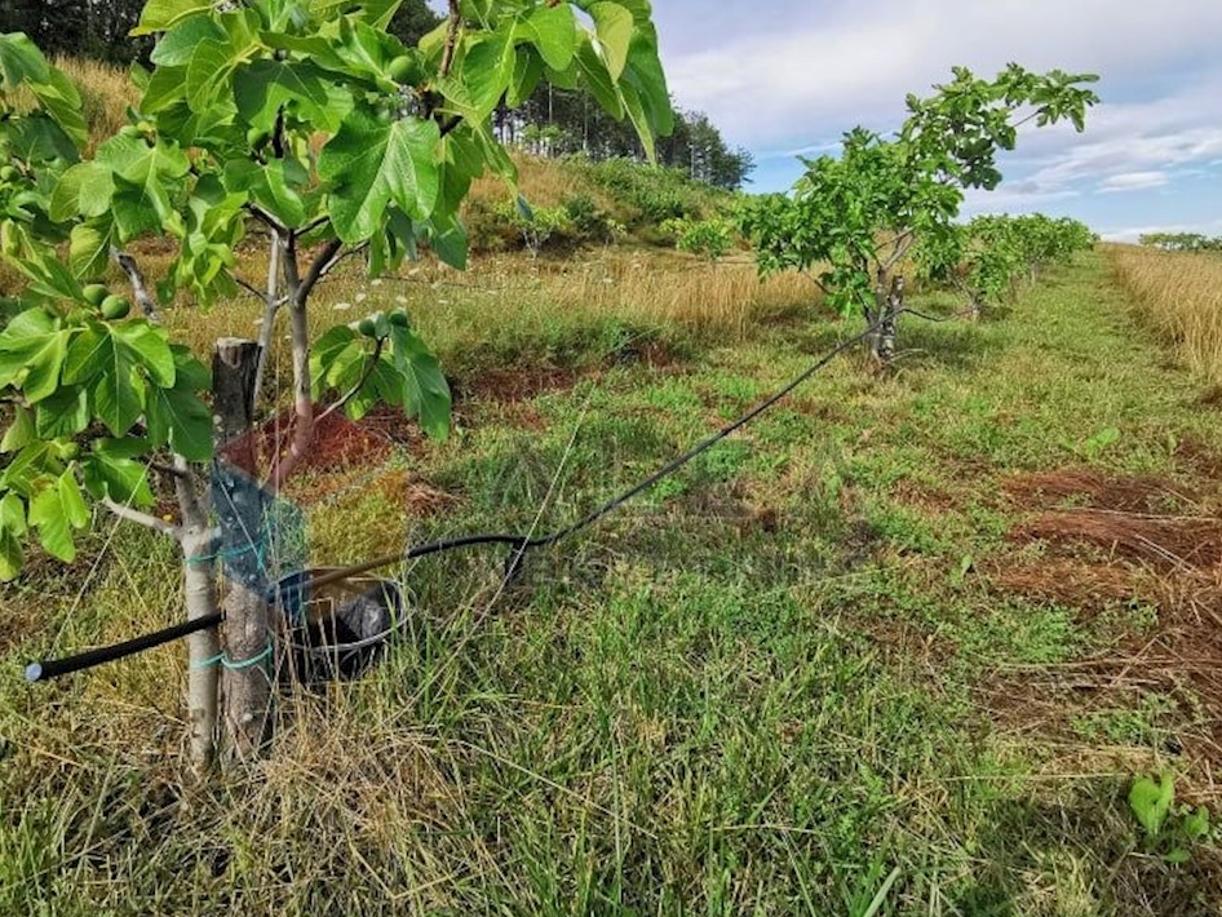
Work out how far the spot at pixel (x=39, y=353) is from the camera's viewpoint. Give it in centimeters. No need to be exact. 101 cm.
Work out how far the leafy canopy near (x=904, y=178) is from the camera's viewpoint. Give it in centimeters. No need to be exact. 445 cm.
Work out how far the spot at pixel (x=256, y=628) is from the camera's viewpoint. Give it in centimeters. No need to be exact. 138 cm.
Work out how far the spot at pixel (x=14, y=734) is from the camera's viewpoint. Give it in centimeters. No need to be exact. 149 cm.
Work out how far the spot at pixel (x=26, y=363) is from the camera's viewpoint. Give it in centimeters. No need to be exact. 101 cm.
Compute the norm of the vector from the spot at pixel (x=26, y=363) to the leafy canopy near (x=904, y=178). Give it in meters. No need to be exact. 4.38 m.
